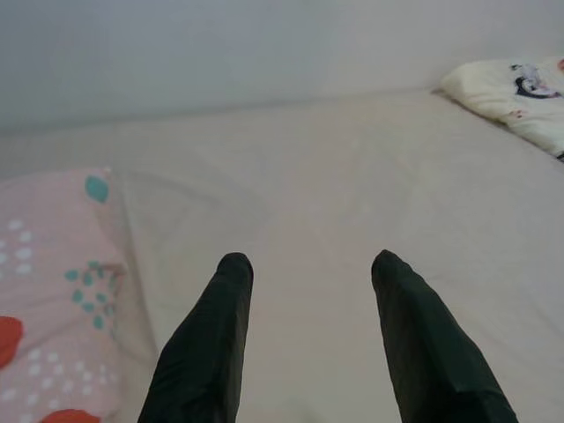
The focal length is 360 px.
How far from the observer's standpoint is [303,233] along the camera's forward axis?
0.571 metres

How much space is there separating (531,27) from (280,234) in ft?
3.259

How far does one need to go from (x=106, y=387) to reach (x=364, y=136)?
0.682 m

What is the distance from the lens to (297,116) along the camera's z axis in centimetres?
85.1

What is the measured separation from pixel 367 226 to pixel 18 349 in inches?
18.56

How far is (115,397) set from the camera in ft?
1.066

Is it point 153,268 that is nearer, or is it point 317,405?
point 317,405

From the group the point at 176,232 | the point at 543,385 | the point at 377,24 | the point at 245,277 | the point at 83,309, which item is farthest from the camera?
the point at 377,24

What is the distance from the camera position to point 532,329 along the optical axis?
18.44 inches

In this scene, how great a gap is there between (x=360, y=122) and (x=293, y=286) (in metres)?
0.505

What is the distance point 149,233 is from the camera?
0.551 m

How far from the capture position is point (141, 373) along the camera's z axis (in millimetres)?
395

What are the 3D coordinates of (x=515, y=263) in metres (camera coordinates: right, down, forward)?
(0.356, 0.079, 0.550)

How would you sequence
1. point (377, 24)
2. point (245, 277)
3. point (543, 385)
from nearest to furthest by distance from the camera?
point (245, 277), point (543, 385), point (377, 24)

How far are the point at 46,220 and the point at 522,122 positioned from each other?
965mm

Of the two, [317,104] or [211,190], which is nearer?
[211,190]

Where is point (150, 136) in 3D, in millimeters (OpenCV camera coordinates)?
(-288, -162, 769)

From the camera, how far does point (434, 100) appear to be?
3.152 feet

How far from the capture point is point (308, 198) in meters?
0.637

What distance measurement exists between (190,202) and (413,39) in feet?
2.313

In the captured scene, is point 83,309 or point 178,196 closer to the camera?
point 83,309

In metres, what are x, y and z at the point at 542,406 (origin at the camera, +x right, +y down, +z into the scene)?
(0.287, 0.217, 0.399)

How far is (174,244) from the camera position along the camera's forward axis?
1.765 feet
